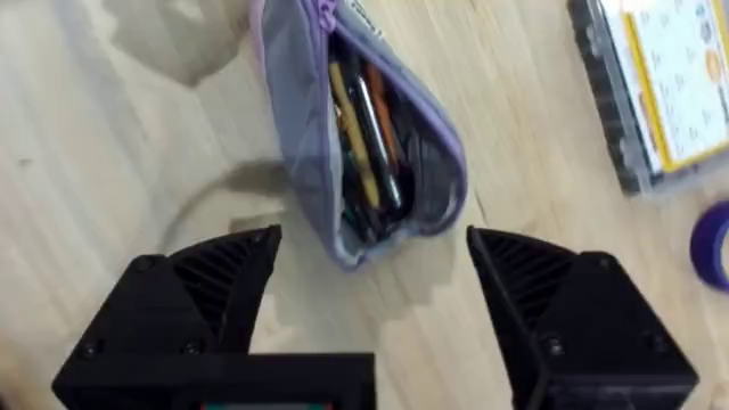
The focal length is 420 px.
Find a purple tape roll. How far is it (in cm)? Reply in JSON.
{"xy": [712, 227], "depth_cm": 40.0}
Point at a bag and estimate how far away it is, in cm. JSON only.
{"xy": [310, 32], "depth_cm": 24.2}
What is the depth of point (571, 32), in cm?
37.0
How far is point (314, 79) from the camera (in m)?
0.25
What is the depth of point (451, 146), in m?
0.26
